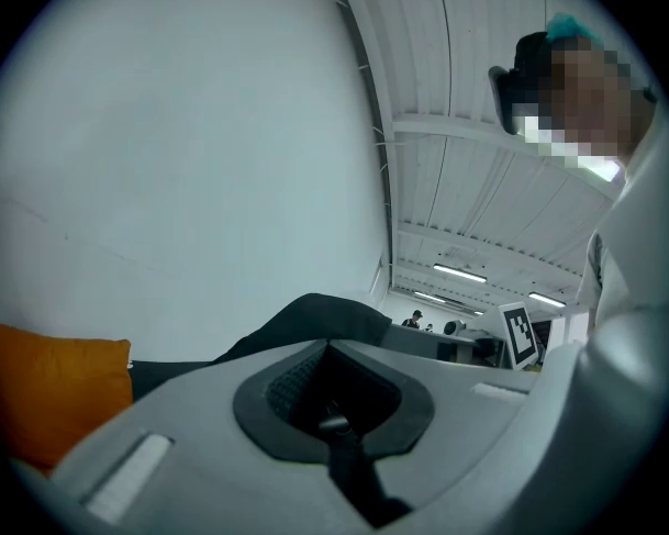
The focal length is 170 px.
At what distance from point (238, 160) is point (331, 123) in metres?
0.706

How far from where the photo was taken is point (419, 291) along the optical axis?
18.635 ft

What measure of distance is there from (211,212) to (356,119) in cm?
132.1

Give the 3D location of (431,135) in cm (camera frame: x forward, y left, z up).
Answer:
(127.3, -100.8, 133.9)

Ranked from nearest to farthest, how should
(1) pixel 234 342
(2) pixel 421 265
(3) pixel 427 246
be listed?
(1) pixel 234 342
(3) pixel 427 246
(2) pixel 421 265

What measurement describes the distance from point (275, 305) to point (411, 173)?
7.190ft

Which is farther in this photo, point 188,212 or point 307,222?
point 307,222

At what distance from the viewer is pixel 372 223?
6.904 ft

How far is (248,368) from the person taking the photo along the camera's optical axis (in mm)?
70

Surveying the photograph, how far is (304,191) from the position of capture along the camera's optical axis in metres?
0.811

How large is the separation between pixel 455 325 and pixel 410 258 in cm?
451.0

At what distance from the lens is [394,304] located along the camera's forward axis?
5.975 m

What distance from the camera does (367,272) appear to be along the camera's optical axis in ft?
8.211

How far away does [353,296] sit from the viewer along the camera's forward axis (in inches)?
72.23

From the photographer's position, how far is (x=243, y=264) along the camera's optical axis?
0.604 m

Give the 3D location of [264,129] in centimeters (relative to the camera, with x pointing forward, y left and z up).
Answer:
(48.0, 26.5, 52.7)

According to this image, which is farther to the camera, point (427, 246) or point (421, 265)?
point (421, 265)

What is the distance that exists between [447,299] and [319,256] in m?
6.101

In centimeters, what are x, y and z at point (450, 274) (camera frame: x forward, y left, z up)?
(378.1, -299.6, -19.2)

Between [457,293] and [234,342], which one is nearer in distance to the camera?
[234,342]

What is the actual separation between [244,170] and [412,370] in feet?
2.207

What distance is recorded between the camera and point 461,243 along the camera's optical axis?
2494 millimetres

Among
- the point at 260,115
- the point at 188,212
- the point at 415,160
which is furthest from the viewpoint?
the point at 415,160
